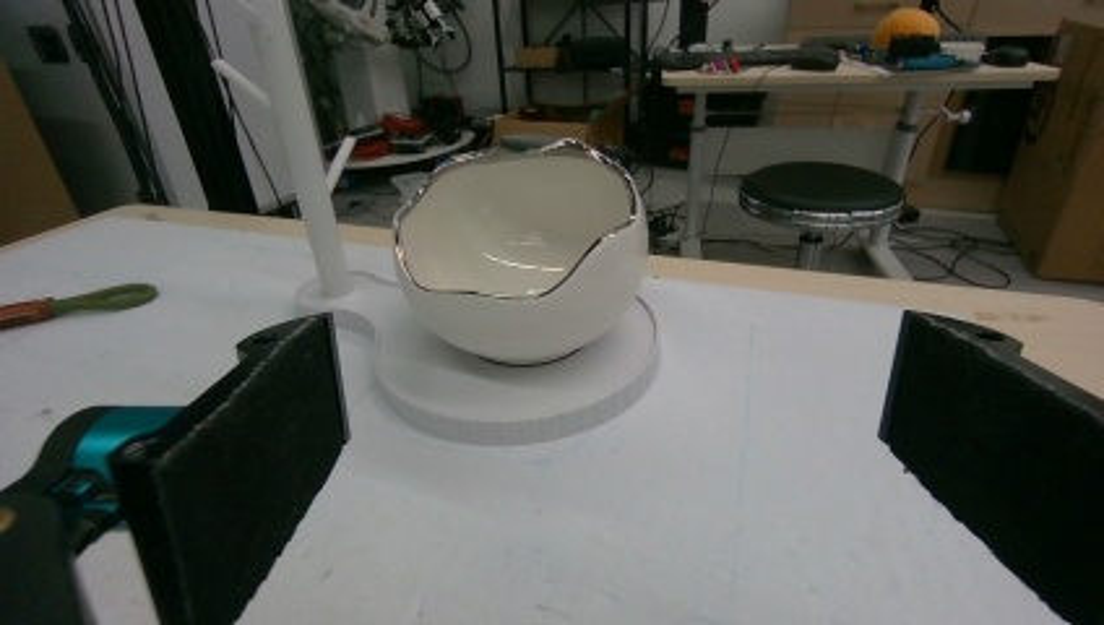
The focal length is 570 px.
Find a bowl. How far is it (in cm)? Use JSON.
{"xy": [522, 253], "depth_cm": 33.6}
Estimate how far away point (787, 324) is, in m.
0.35
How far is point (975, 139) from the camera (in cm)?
202.0
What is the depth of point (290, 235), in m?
0.56
